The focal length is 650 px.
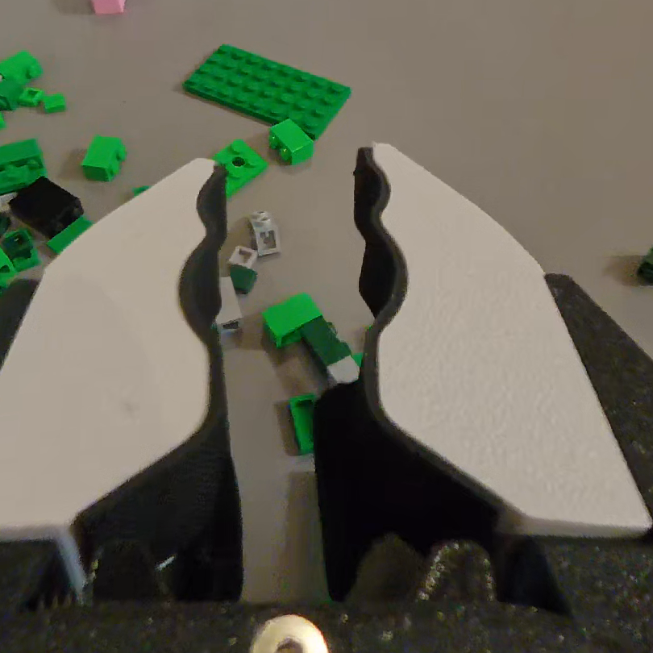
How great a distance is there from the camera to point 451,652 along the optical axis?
0.06 meters

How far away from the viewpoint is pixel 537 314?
0.09 metres

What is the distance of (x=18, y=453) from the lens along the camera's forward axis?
0.07 meters

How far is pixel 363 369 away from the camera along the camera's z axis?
82 mm

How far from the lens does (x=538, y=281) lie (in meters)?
0.10

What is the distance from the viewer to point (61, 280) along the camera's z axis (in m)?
0.09
